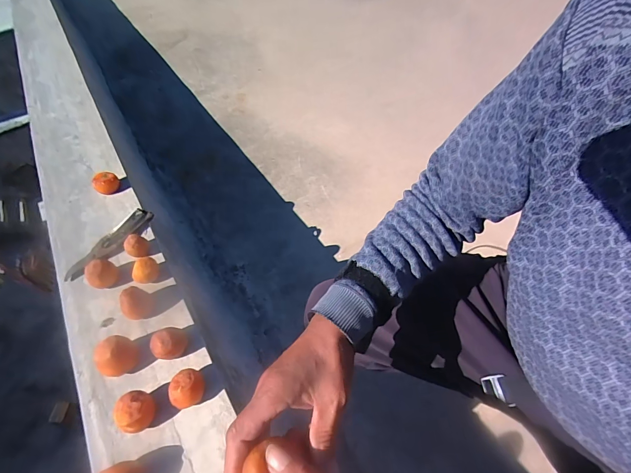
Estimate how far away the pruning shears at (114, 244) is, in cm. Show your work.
Edges: (65, 281), (150, 211)
True size across the line of sight ≈ 22.3 cm
Apparent size = √((150 - 65)² + (281 - 211)²) = 110 px
Focal length ≈ 330 px
Depth = focal length × true size / apparent size = 330 × 22.3 / 110 = 66.9 cm
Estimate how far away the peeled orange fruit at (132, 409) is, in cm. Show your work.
Edges: (113, 411), (156, 411)
True size across the line of sight ≈ 6.0 cm
Apparent size = 156 - 113 = 43 px
Depth = focal length × true size / apparent size = 330 × 6.0 / 43 = 46.0 cm
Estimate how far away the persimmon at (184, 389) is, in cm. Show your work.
Edges: (186, 368), (186, 408)
True size across the line of sight ≈ 5.8 cm
Apparent size = 408 - 368 = 40 px
Depth = focal length × true size / apparent size = 330 × 5.8 / 40 = 47.9 cm
